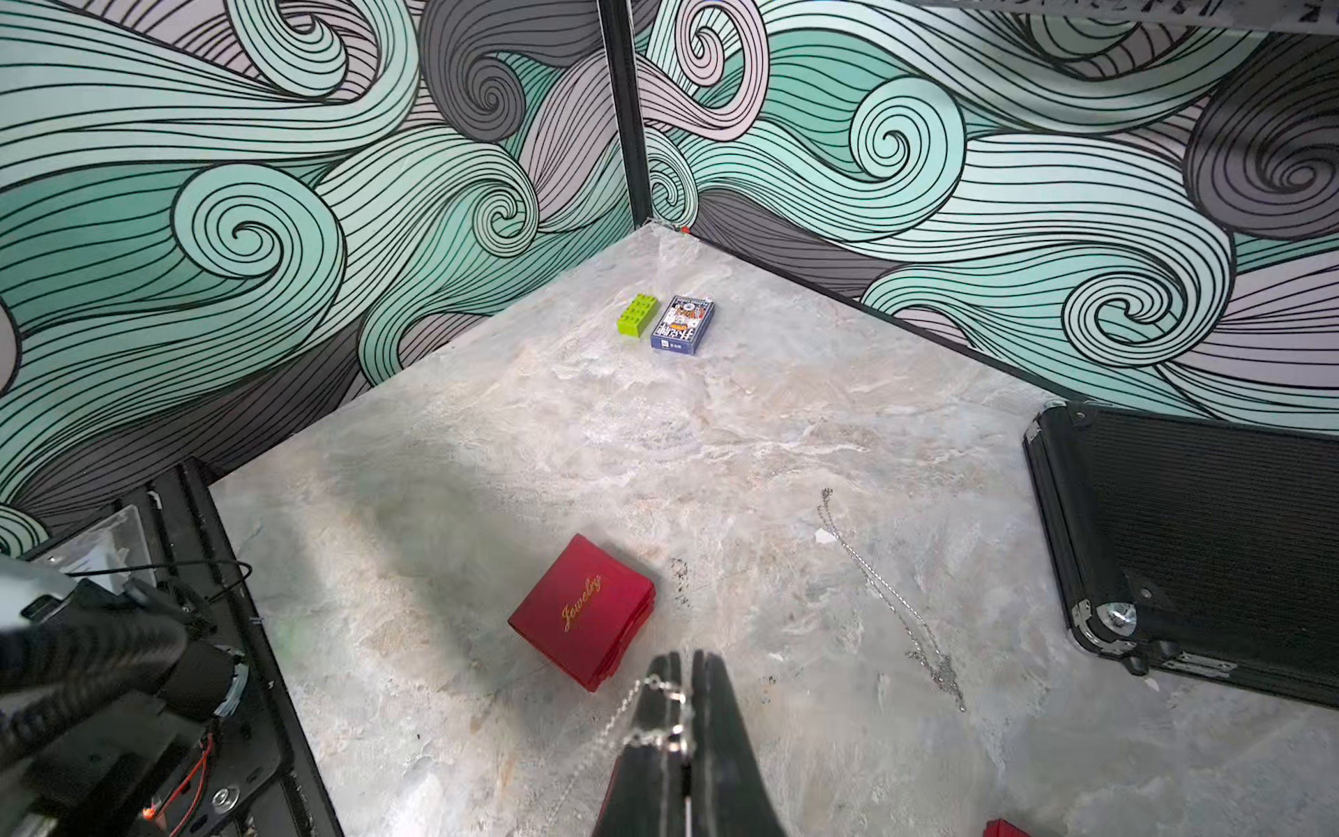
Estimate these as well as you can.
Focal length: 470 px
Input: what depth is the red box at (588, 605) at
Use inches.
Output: 14.8 in
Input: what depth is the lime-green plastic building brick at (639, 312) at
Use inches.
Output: 25.7 in
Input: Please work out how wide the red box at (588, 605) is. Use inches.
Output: 3.5 in
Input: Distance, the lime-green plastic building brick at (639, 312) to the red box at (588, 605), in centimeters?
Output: 39.0 cm
